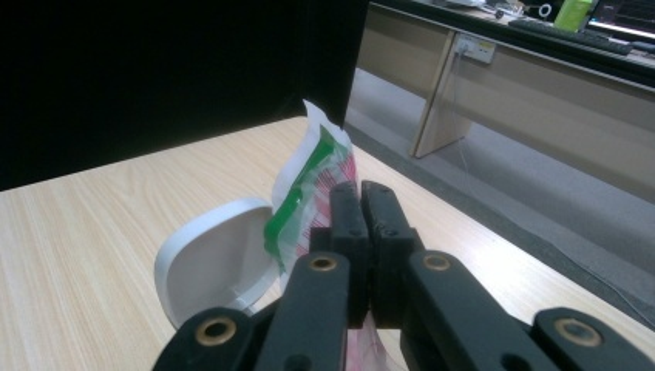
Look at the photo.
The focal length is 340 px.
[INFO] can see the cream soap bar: 0.
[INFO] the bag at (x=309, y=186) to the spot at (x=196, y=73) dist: 0.95 meters.
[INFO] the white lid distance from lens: 0.18 meters.
